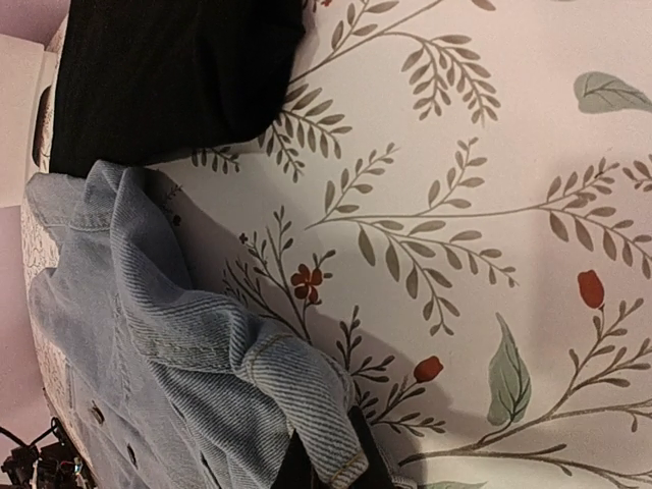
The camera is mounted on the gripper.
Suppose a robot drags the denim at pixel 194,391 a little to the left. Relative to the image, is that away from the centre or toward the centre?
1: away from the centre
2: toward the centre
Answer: 1
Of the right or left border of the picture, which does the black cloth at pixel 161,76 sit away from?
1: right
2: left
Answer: 1
